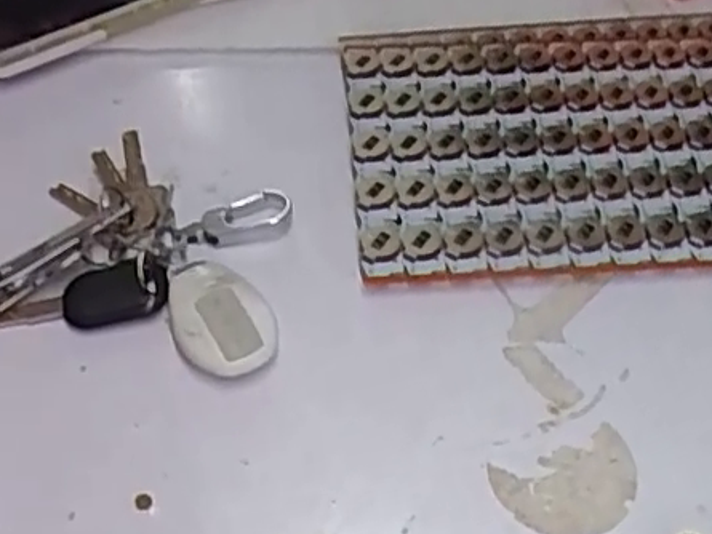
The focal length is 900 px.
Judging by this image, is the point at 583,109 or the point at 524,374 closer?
the point at 524,374

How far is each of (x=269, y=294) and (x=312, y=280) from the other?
0.063 feet

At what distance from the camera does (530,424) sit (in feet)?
1.119

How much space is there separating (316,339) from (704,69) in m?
0.252

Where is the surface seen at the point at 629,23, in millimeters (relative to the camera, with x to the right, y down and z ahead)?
(151, -135, 488)

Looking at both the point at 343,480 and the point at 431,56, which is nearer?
the point at 343,480

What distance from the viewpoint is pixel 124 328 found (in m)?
0.373

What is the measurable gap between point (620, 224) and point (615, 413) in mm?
91

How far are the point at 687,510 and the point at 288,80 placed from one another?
31.2 cm

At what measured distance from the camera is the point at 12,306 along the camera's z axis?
378mm

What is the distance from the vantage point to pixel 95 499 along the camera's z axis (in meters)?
0.325

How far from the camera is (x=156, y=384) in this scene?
1.168ft

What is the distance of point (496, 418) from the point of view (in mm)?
343

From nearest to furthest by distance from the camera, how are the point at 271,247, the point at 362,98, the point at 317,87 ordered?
the point at 271,247, the point at 362,98, the point at 317,87

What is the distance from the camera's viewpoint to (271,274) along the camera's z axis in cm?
38.3

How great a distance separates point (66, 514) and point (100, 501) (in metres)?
0.012

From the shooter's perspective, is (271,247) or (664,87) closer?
(271,247)

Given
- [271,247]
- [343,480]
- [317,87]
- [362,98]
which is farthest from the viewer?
[317,87]

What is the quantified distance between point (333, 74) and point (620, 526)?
0.963 feet

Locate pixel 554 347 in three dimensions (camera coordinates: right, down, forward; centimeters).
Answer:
(8.1, 3.3, 36.4)

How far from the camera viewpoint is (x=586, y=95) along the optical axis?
0.441 meters

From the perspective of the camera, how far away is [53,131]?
18.49 inches

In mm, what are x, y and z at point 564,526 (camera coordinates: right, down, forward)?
(74, 93, 319)
